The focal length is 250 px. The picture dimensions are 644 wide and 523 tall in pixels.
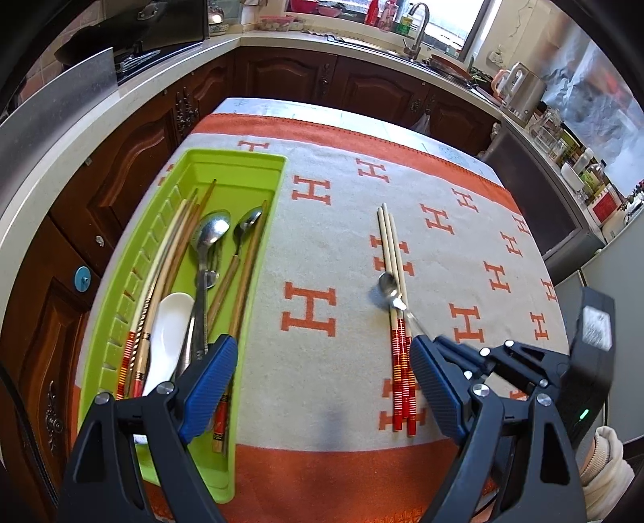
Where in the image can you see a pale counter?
(48, 161)

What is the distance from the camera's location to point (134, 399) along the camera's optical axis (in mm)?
62

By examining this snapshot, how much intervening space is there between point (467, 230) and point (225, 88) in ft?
2.753

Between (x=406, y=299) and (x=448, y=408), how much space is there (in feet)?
0.561

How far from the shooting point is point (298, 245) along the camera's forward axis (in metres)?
0.241

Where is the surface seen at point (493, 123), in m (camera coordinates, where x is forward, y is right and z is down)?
(0.729, 0.752, -0.652)

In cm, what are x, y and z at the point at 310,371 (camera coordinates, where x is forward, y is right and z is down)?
(18.4, -0.8, 7.8)

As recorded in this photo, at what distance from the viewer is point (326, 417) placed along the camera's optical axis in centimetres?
16.7

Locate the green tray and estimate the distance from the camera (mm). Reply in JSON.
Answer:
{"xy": [237, 155], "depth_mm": 232}

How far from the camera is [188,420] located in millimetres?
64

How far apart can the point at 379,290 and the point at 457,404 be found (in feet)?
0.552

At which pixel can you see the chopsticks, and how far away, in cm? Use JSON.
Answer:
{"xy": [393, 257], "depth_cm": 25.5}

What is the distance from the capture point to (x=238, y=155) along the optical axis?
0.233 metres

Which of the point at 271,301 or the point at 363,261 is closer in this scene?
the point at 271,301

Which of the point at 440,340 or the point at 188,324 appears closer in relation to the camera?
the point at 188,324

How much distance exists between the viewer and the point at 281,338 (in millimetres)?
193

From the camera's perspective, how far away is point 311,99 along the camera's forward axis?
0.756 m

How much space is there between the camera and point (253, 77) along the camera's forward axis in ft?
2.175

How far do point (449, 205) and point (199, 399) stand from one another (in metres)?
0.387

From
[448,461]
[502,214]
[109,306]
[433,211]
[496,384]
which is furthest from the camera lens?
[502,214]
